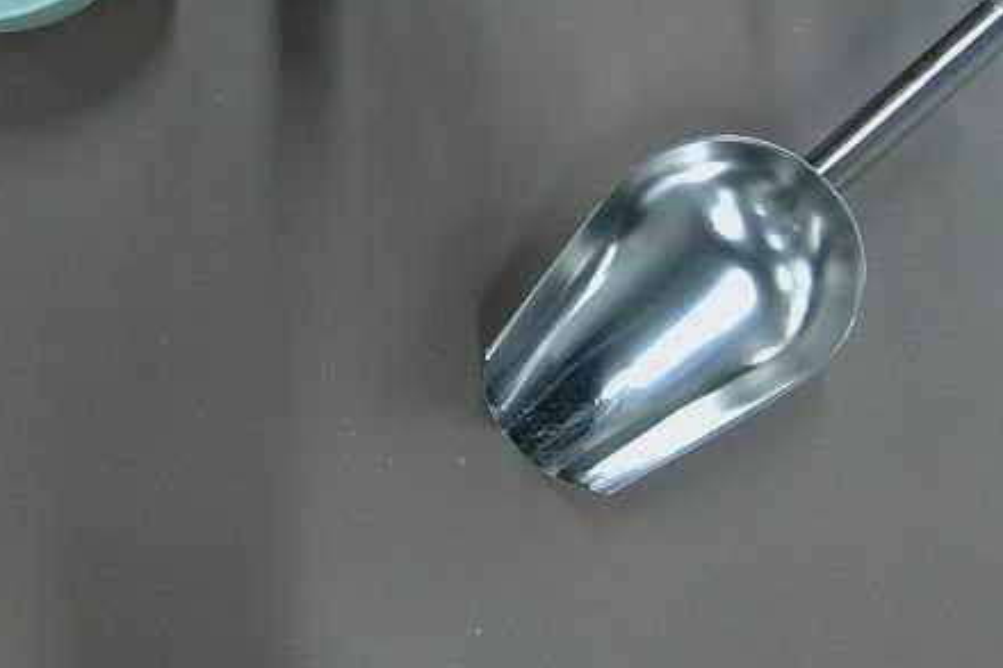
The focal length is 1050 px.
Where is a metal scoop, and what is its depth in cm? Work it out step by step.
Location: (703, 292)
Edges: (710, 137), (838, 345)
Size in pixels = √((838 - 710)² + (345 - 137)²) = 244 px
True size ≈ 8.9 cm
Depth = focal length × true size / size in pixels = 1050 × 8.9 / 244 = 38.3 cm
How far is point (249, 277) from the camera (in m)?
0.425
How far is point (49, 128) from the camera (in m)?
0.436
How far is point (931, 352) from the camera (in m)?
0.420
